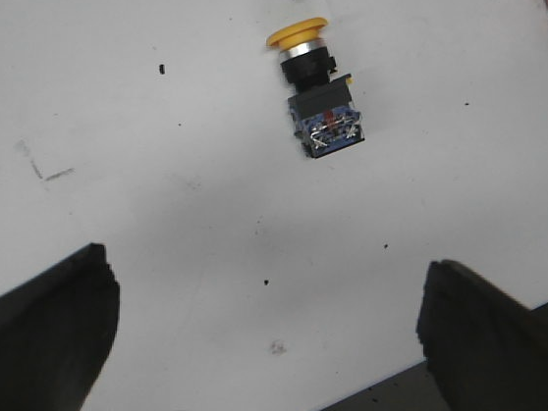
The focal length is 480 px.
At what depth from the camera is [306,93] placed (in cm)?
27.3

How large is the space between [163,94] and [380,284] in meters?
0.183

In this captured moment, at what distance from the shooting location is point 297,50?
27.0 centimetres

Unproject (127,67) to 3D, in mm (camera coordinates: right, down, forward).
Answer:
(-89, -84, 289)

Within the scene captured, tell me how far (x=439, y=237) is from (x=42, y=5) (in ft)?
0.933

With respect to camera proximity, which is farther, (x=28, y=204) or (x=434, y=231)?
(x=434, y=231)

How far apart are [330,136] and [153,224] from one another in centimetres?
12.0

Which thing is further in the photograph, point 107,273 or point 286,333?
point 286,333

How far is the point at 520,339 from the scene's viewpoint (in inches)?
3.00

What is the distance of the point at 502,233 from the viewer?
322 mm

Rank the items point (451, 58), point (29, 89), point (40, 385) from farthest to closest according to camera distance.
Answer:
1. point (451, 58)
2. point (29, 89)
3. point (40, 385)

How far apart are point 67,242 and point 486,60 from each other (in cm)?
28.9

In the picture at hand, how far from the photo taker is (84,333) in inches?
3.74

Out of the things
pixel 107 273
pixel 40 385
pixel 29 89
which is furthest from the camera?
pixel 29 89

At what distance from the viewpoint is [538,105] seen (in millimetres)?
318

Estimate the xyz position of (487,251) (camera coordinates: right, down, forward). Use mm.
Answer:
(142, 30, 322)

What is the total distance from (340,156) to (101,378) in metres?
0.200

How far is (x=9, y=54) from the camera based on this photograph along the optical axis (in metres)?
0.282

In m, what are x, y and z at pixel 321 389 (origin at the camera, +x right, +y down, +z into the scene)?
(0.031, 0.118, 0.319)

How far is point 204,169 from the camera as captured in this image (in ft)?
0.980

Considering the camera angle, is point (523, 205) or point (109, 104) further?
point (523, 205)

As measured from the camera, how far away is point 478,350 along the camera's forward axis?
0.088 metres
